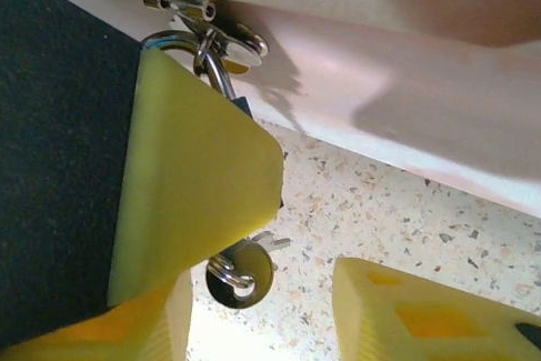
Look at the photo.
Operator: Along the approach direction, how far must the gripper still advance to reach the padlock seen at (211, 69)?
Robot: About 2.9 centimeters
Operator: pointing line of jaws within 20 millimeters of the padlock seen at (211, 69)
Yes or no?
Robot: No
